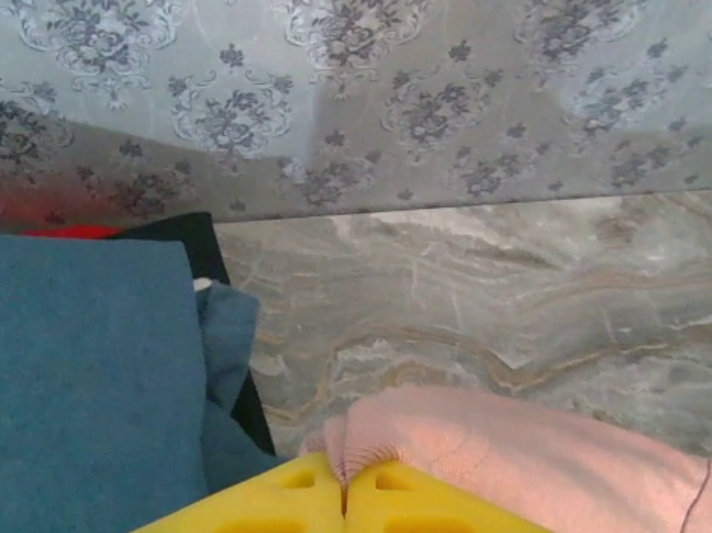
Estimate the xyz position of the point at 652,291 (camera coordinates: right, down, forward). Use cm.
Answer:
(21.1, 1.8, 42.9)

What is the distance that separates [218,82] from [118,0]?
0.062m

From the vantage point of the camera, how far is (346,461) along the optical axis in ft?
0.274

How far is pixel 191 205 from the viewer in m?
0.382

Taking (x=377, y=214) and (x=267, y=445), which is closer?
(x=267, y=445)

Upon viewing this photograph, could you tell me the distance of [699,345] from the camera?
1.358 ft

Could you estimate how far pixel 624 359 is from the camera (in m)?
0.401

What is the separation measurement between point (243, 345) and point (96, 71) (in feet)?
0.483

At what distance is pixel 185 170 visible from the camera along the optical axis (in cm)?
35.2

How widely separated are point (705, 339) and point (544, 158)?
16.9 cm

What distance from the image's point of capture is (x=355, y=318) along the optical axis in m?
0.385

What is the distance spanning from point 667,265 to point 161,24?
1.244ft

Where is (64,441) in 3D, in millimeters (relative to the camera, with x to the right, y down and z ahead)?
(-112, 67, 224)

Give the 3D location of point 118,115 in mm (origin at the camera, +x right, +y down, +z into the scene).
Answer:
(-123, -78, 303)

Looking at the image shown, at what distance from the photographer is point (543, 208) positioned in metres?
0.449

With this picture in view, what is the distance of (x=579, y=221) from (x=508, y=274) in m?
0.079

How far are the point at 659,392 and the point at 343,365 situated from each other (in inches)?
8.22

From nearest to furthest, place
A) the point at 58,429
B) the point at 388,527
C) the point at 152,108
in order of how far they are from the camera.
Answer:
the point at 388,527 < the point at 58,429 < the point at 152,108

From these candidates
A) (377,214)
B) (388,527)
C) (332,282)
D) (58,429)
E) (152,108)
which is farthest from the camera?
(377,214)

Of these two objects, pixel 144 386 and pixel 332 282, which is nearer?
pixel 144 386

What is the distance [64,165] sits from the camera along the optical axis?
1.078 feet

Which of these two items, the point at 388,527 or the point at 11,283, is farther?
the point at 11,283

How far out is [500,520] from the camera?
0.230ft
